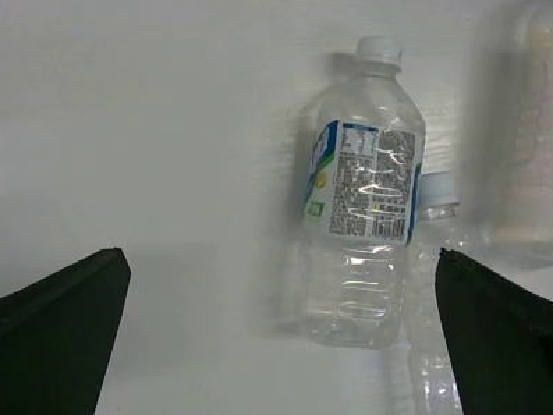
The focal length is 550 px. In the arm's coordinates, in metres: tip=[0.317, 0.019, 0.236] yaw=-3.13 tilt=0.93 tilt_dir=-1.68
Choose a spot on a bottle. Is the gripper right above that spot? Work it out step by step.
Bottle: at (358, 217)
Spot straight below the gripper: (235, 237)
Error right in the image ~ 0.069 m
Error up in the image ~ 0.013 m
Image right, in the arm's axes = (cos(yaw), sin(yaw)) = (cos(-3.13), sin(-3.13)) = (-1.000, -0.012)
Image up, in the arm's axes = (-sin(yaw), cos(yaw)) = (0.012, -1.000)
Move = error right * image right + error up * image up = 0.069 * (-1.000, -0.012) + 0.013 * (0.012, -1.000) = (-0.069, -0.014) m
New position = tip + move = (0.317, 0.019) + (-0.069, -0.014) = (0.248, 0.005) m
Length of the move = sqrt((-0.069)**2 + (-0.014)**2) = 0.070 m
Lined up (within 0.02 m)? 0.070 >= 0.02, so no
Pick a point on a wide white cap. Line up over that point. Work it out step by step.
Wide white cap: at (374, 48)
Spot straight below the gripper: (235, 237)
Error right in the image ~ 0.085 m
Error up in the image ~ 0.121 m
Image right, in the arm's axes = (cos(yaw), sin(yaw)) = (cos(-3.13), sin(-3.13)) = (-1.000, -0.012)
Image up, in the arm's axes = (-sin(yaw), cos(yaw)) = (0.012, -1.000)
Move = error right * image right + error up * image up = 0.085 * (-1.000, -0.012) + 0.121 * (0.012, -1.000) = (-0.084, -0.122) m
New position = tip + move = (0.317, 0.019) + (-0.084, -0.122) = (0.233, -0.103) m
Length of the move = sqrt((-0.084)**2 + (-0.122)**2) = 0.148 m
Already lined up (within 0.02 m)? 0.148 >= 0.02, so no
